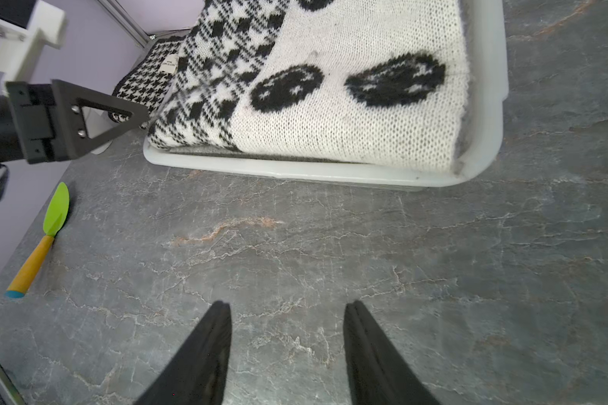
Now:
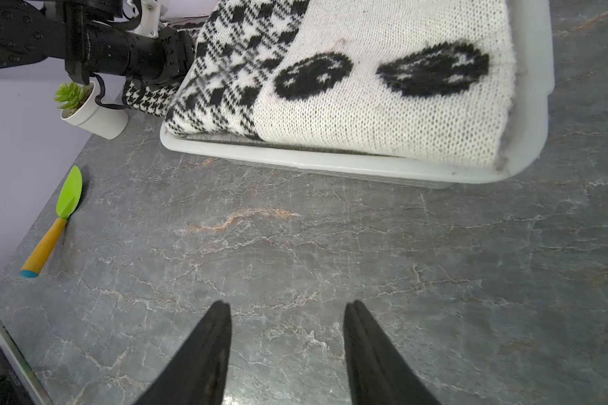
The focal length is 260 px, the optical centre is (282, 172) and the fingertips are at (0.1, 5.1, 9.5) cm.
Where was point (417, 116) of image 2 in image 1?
[380, 125]
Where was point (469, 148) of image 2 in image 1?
[428, 154]
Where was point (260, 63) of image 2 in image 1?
[238, 77]
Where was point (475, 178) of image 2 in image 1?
[438, 182]
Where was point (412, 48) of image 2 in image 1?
[379, 59]
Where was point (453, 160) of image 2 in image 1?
[415, 166]
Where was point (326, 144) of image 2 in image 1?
[300, 153]
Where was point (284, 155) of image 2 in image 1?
[262, 166]
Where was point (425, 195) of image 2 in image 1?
[403, 198]
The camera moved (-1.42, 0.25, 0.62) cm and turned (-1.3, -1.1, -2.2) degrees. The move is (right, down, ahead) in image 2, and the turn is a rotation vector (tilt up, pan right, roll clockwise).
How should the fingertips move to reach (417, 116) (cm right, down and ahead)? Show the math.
In image 1: (380, 125)
Lens distortion: small
Without the rotation = (380, 125) rotated by (1.3, 1.1, 2.2) degrees = (388, 122)
Disparity in x = 388 - 417 = -29 px
Pixels from centre = 388 - 282 = 106 px
Depth = (focal length · move right - pixels from centre · move ahead) / disparity = (260 · (-1.42) - 106 · 0.62) / (-29) = (-369.2 - 65.72) / (-29) = -434.92 / (-29) = 15.0 cm
Right of the camera ≈ 7.8 cm
Down from the camera ≈ -3.0 cm
Offset = (right, down, depth) - fingertips = (7.8, -3.0, 15.0) - (0.1, 5.1, 9.5) = (7.7, -8.1, 5.5) cm
If I closed now, would that point be between the fingertips? no
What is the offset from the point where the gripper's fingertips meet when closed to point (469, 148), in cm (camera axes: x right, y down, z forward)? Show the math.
In image 1: (428, 154)
Lens distortion: small
Without the rotation = (428, 154) rotated by (1.3, 1.1, 2.2) degrees = (436, 154)
Disparity in x = 436 - 469 = -33 px
Pixels from centre = 436 - 282 = 154 px
Depth = (focal length · move right - pixels from centre · move ahead) / disparity = (260 · (-1.42) - 154 · 0.62) / (-33) = (-369.2 - 95.48) / (-33) = -464.68 / (-33) = 14.1 cm
Right of the camera = (x - centre x) · depth / focal length = (469 - 282) · 14.1 / 260 = 10.1 cm
Down from the camera = (y - centre y) · depth / focal length = (148 - 172) · 14.1 / 260 = -1.3 cm
Offset = (right, down, depth) - fingertips = (10.1, -1.3, 14.1) - (0.1, 5.1, 9.5) = (10.0, -6.4, 4.6) cm
If I closed now, would that point be between the fingertips? no
